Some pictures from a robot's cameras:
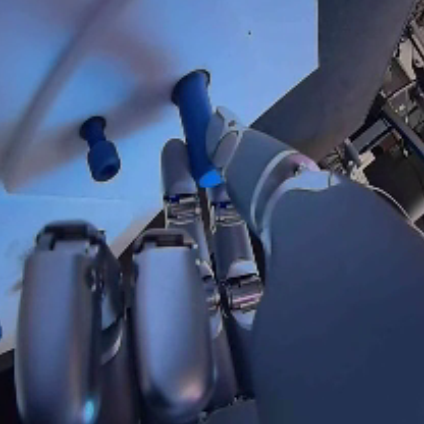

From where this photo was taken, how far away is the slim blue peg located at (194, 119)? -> The distance between the lens and the slim blue peg located at (194, 119) is 13.4 cm.
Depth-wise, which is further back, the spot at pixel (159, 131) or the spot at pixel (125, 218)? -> Seen from the camera, of the spot at pixel (159, 131) and the spot at pixel (125, 218) the further one is the spot at pixel (125, 218).
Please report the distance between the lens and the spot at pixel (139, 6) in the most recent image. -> The picture puts the spot at pixel (139, 6) in the most recent image at a depth of 9.0 cm.
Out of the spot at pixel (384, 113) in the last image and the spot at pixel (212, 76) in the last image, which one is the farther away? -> As for the spot at pixel (384, 113) in the last image and the spot at pixel (212, 76) in the last image, the farther away is the spot at pixel (384, 113) in the last image.
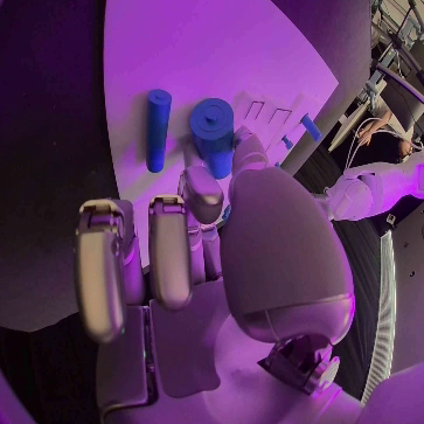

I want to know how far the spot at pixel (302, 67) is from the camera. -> Along the camera's viewing axis, the spot at pixel (302, 67) is 12.9 cm out.
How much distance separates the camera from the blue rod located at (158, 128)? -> From where the picture was taken, the blue rod located at (158, 128) is about 8.6 cm away.
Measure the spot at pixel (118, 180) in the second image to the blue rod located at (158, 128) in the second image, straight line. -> Measured point to point, the spot at pixel (118, 180) in the second image and the blue rod located at (158, 128) in the second image are 5.7 cm apart.
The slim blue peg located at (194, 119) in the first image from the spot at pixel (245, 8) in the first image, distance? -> The estimated distance from the spot at pixel (245, 8) in the first image to the slim blue peg located at (194, 119) in the first image is 5.0 cm.
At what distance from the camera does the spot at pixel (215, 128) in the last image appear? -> Measured from the camera, the spot at pixel (215, 128) in the last image is 10.9 cm away.
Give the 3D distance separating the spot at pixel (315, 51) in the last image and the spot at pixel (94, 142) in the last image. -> The real-world distance between the spot at pixel (315, 51) in the last image and the spot at pixel (94, 142) in the last image is approximately 23.4 cm.
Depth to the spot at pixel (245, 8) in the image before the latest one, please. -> The z-distance from the camera to the spot at pixel (245, 8) in the image before the latest one is 12.1 cm.
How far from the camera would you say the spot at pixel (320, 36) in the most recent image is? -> The camera's distance to the spot at pixel (320, 36) in the most recent image comes out to 10.3 cm.
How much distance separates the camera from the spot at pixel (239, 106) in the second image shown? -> In camera coordinates, the spot at pixel (239, 106) in the second image shown has a depth of 12.9 cm.
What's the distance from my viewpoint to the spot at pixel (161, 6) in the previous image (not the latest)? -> The distance from the camera to the spot at pixel (161, 6) in the previous image (not the latest) is 9.6 cm.
